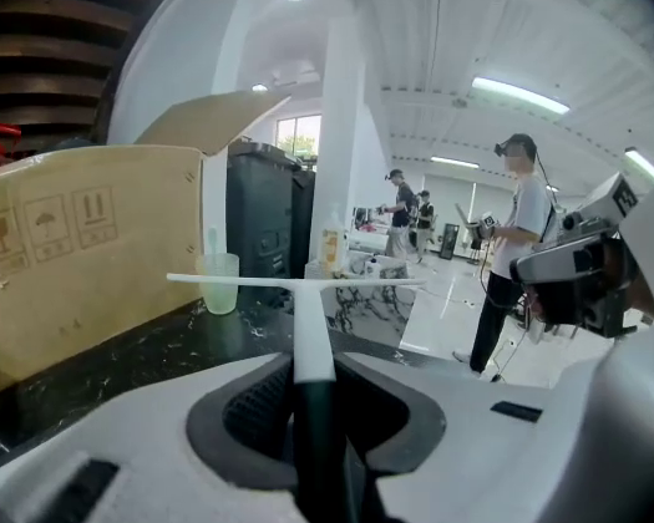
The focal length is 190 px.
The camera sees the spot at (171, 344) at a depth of 8 in.
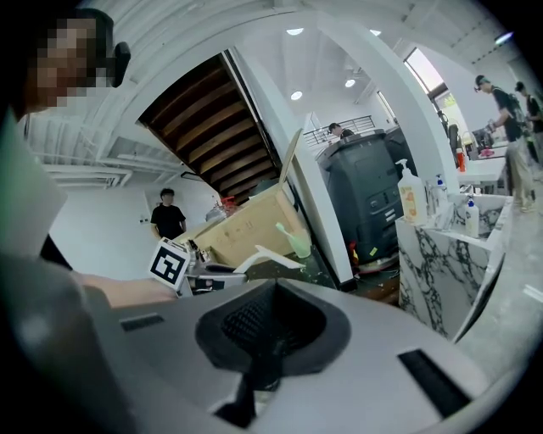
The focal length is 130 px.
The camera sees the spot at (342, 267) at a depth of 30 in.
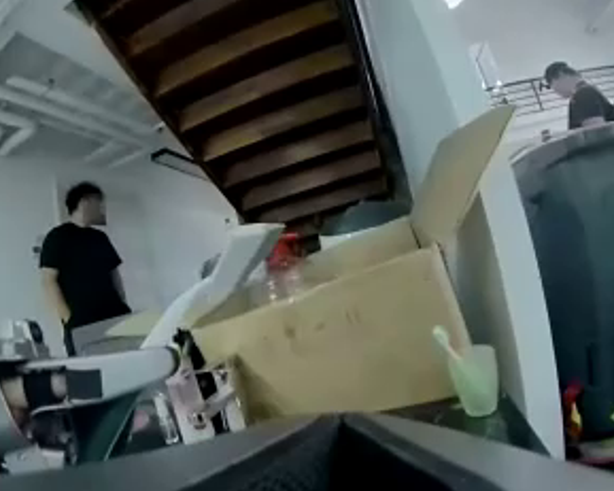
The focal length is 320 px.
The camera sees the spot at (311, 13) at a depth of 60 in.
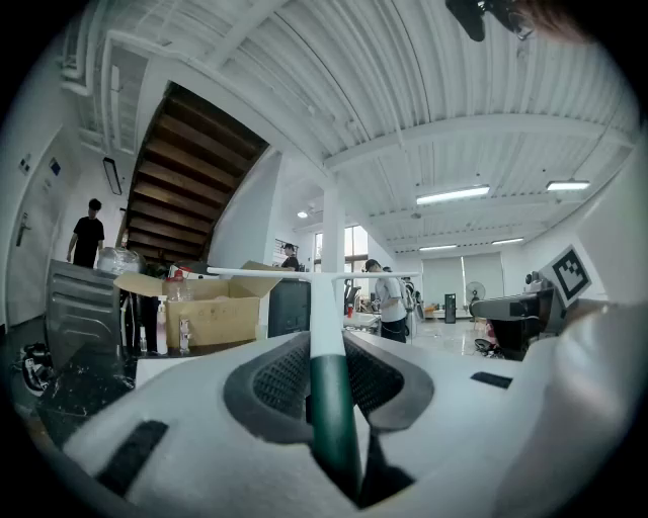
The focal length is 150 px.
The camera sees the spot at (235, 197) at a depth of 82 in.
